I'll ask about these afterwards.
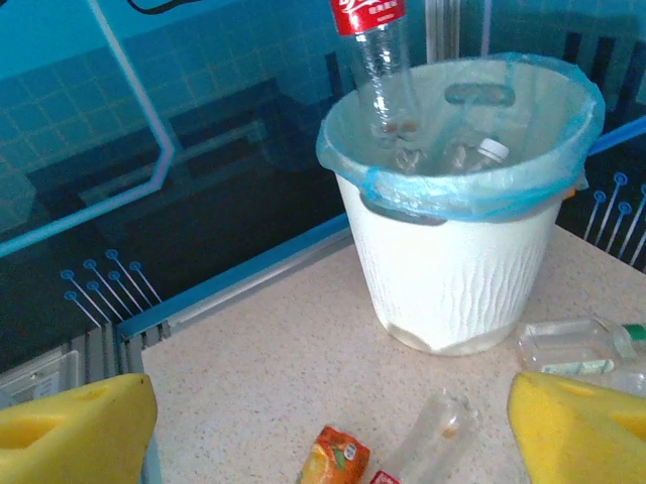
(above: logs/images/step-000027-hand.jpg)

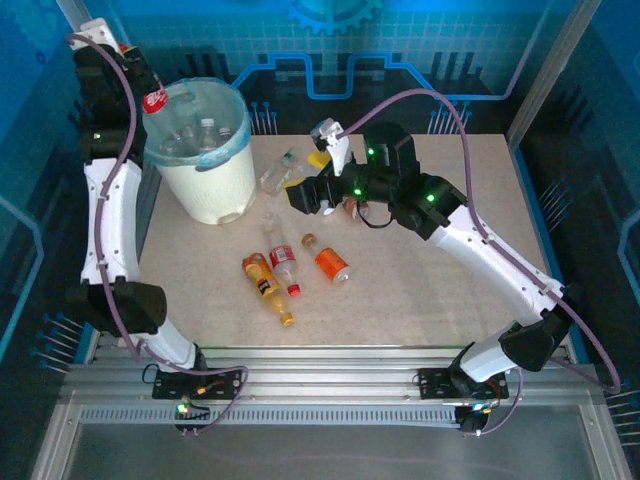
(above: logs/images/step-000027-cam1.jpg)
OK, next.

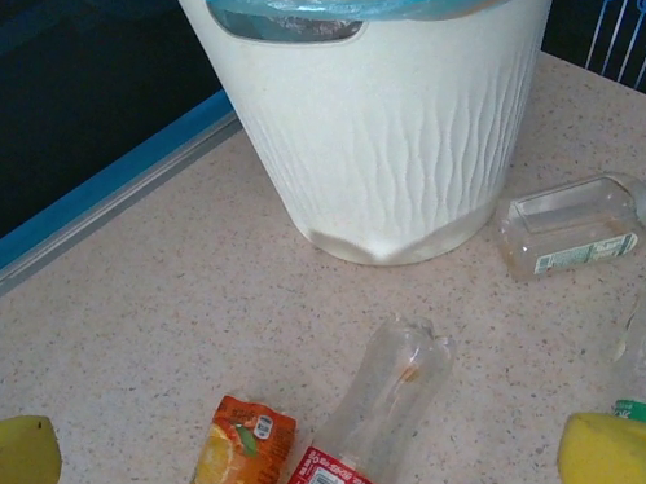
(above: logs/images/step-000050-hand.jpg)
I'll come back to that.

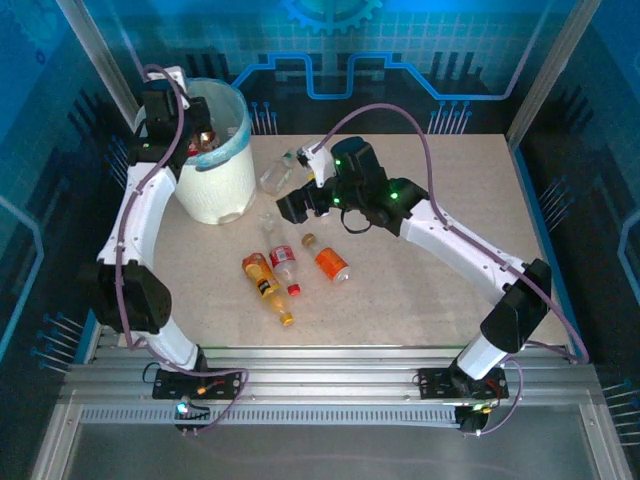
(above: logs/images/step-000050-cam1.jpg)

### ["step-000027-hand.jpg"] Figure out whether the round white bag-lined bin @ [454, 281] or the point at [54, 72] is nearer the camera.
The round white bag-lined bin @ [454, 281]

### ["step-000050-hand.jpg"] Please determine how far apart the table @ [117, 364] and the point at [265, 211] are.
20.8 cm

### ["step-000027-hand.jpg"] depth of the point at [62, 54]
47.7 cm

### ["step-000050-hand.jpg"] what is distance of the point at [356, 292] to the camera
45.5 cm

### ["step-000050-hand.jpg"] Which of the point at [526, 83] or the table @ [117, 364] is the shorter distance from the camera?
The point at [526, 83]

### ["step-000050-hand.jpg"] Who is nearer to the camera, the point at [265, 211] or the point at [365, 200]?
The point at [365, 200]

